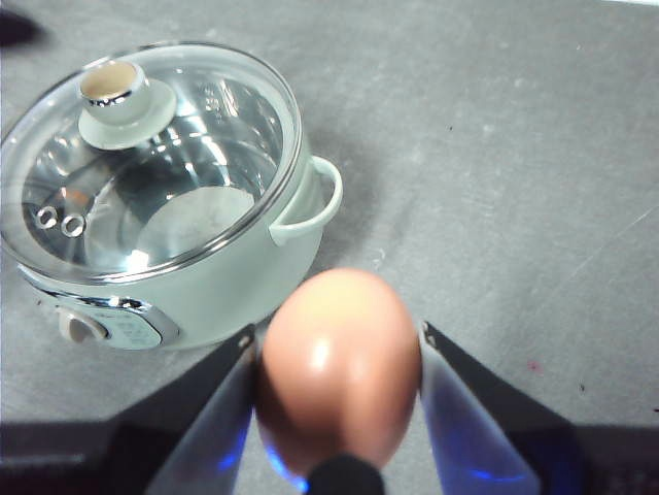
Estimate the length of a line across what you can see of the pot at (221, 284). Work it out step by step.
Real span ≈ 22.5 cm
Edge pixels: (25, 279), (301, 118)
Apparent span = √((301 − 25)² + (279 − 118)²) = 320 px
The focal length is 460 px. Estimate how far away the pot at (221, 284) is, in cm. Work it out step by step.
Distance from the camera = focal length × real span ÷ apparent span = 460 × 22.5 ÷ 320 = 32.3 cm
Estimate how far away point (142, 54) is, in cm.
38.8
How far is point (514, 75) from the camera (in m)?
0.557
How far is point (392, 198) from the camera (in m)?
0.477
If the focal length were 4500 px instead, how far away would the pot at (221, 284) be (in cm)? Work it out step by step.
Distance from the camera = focal length × real span ÷ apparent span = 4500 × 22.5 ÷ 320 = 316.4 cm
